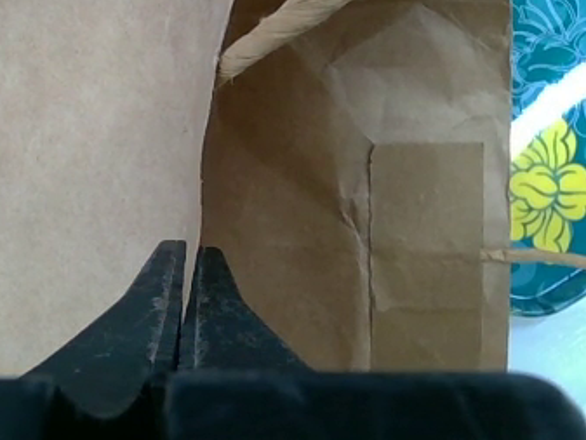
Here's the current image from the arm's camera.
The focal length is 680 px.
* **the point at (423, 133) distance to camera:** 24.7 centimeters
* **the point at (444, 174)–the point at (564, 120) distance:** 9.7 centimeters
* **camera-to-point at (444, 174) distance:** 24.8 centimeters
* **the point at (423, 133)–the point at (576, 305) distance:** 11.4 centimeters
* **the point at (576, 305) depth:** 30.4 centimeters
